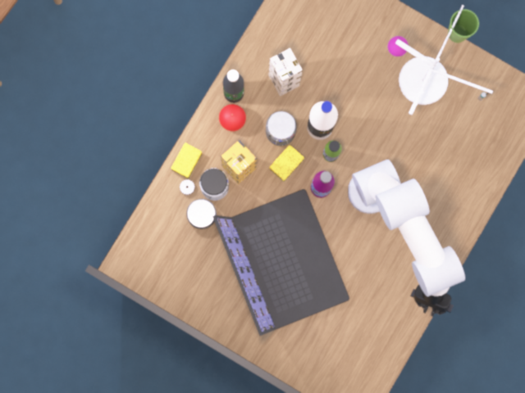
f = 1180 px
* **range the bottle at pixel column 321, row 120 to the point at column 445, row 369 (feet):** 5
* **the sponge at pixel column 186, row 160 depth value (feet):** 11
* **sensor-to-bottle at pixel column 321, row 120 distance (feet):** 11
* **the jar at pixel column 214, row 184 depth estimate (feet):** 11
